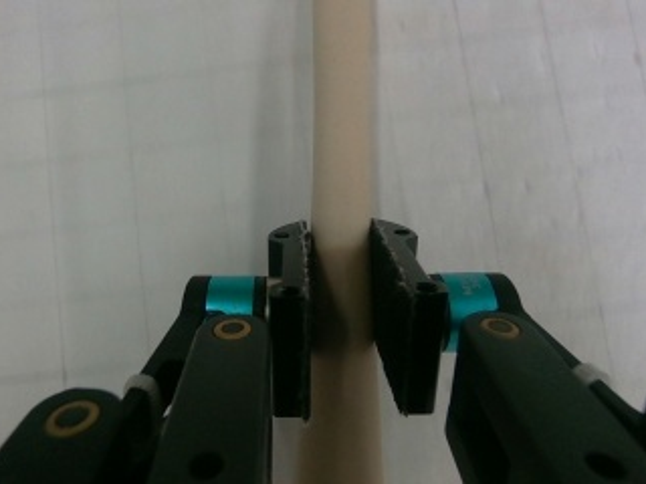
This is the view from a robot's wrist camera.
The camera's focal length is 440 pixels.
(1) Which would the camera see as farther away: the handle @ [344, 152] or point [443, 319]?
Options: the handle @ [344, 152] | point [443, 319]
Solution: the handle @ [344, 152]
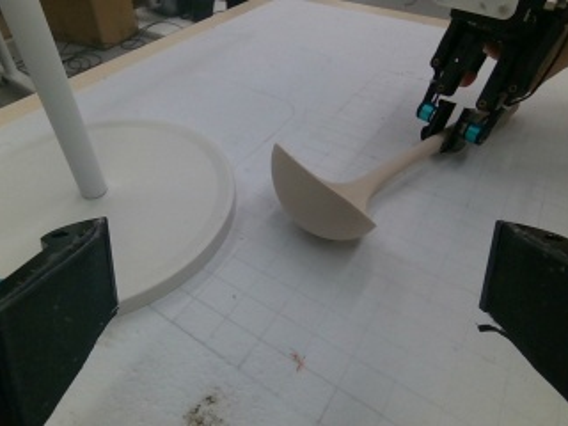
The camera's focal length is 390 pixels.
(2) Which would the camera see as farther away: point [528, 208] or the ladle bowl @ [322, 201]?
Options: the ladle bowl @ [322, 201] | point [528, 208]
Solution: point [528, 208]
